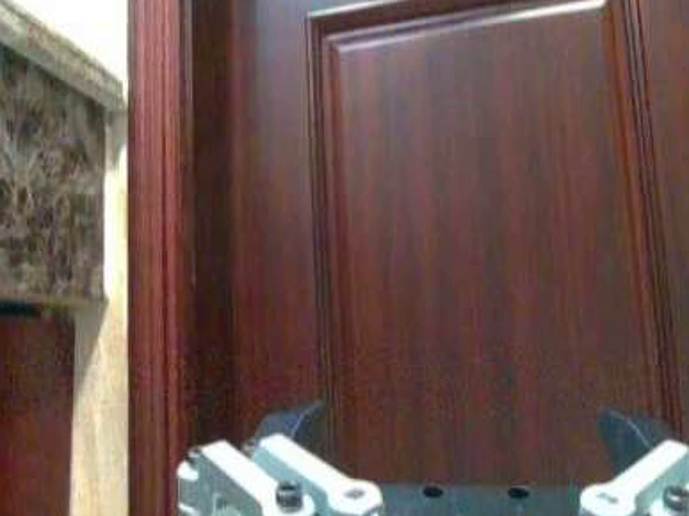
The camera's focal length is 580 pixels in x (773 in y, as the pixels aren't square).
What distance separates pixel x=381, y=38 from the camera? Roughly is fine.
That's 83 cm.
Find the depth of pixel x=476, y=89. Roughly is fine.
Around 79 cm.
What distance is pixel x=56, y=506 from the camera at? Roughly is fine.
It's 76 cm away.
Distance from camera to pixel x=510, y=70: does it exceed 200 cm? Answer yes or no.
no
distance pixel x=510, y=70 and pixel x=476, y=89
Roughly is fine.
Around 5 cm.
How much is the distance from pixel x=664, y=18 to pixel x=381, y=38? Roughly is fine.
They're about 39 cm apart.
